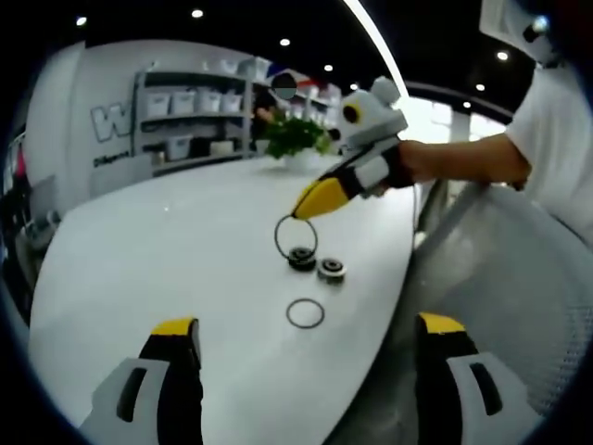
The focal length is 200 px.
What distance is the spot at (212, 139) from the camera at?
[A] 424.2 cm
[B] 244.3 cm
[B] 244.3 cm
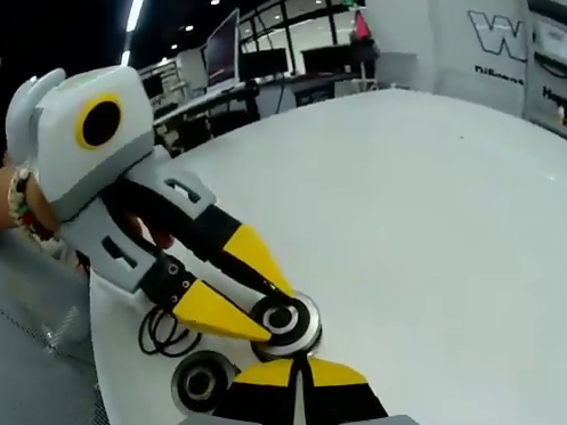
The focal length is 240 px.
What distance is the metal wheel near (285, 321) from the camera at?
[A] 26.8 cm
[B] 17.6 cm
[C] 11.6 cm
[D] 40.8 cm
[C] 11.6 cm
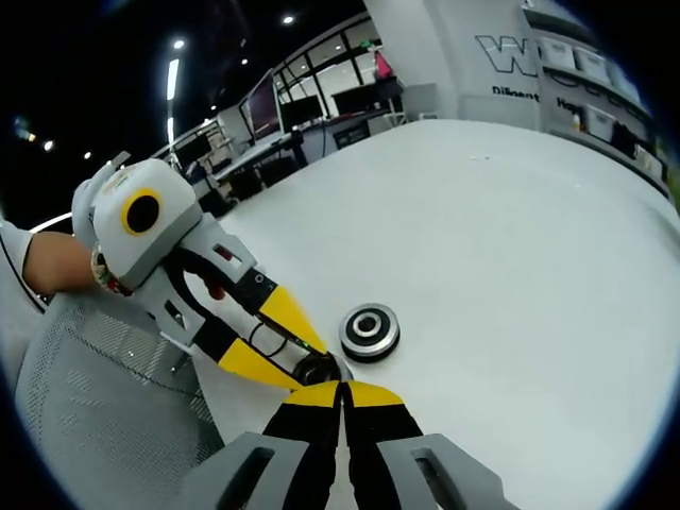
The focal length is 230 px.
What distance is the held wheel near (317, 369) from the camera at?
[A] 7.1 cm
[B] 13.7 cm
[B] 13.7 cm
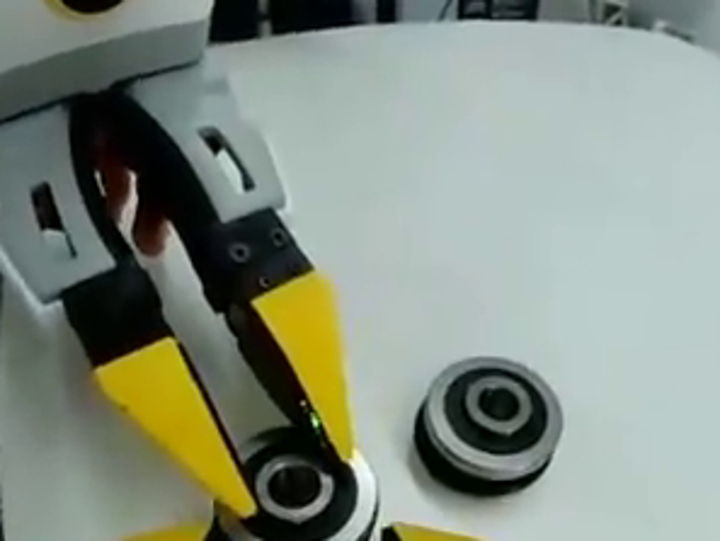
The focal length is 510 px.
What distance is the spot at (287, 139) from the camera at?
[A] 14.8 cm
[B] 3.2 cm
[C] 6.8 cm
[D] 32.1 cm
[D] 32.1 cm
